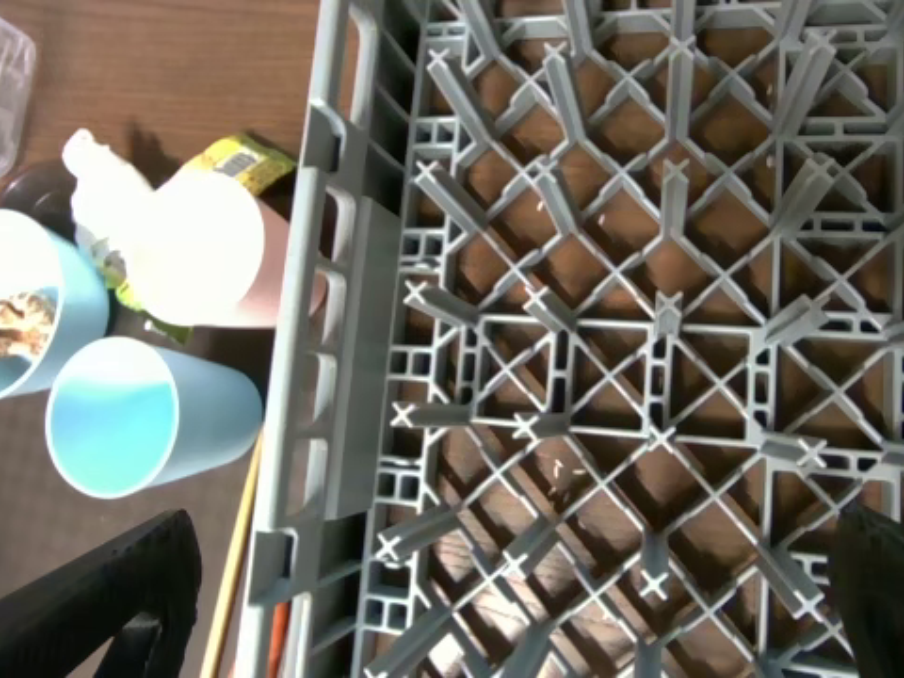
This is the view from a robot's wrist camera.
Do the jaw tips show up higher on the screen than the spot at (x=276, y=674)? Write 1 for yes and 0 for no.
1
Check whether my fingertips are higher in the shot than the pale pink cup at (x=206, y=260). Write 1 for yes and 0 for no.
0
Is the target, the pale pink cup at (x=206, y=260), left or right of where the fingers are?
left
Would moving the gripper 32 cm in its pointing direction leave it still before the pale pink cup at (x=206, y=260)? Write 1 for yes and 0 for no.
0
